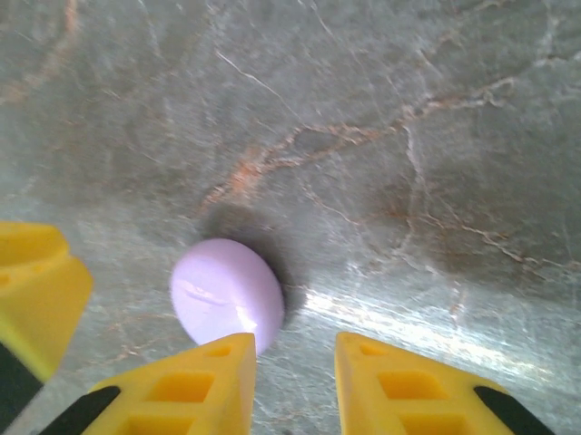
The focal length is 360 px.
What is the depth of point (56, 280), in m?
0.120
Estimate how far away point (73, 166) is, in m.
0.189
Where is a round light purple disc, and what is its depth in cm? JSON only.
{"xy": [227, 294], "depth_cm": 12.5}
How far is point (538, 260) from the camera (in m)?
0.093
